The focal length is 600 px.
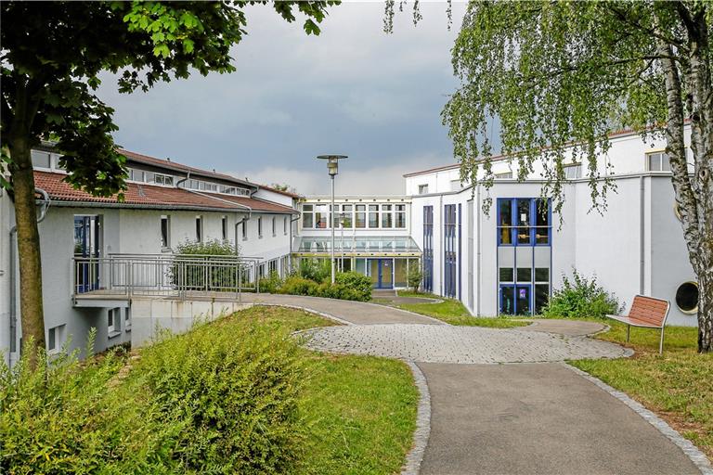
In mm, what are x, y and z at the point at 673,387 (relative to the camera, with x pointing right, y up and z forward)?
(4552, -2153, 8648)

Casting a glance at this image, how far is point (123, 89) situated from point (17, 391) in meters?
4.86

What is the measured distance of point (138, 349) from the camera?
205 inches

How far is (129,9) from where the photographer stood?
5469mm

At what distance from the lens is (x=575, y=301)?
2289 centimetres

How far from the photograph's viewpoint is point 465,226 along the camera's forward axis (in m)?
34.0

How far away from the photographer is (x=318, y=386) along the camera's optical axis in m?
8.45

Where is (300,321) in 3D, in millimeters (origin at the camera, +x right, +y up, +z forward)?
(-1371, -2051, 14703)

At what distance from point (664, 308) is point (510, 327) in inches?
191

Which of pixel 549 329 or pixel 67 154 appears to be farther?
pixel 549 329

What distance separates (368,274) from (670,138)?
37541 millimetres

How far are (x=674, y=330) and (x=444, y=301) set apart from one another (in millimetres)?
23030

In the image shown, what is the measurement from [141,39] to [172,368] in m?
3.72

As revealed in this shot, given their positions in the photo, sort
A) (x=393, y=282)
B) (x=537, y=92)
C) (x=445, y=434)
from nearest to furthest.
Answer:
1. (x=445, y=434)
2. (x=537, y=92)
3. (x=393, y=282)

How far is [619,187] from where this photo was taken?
74.4 ft

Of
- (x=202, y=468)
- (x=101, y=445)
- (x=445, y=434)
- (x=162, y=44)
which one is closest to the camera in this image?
(x=101, y=445)

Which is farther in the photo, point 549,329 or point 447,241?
point 447,241

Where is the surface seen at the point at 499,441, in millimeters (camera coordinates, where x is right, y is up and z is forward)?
(1574, -2236, 6609)

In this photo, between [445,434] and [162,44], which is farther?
[445,434]

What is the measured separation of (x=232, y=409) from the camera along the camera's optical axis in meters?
4.46

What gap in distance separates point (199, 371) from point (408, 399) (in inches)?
166

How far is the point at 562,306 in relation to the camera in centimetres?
2270

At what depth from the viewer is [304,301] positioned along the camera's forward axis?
62.8ft
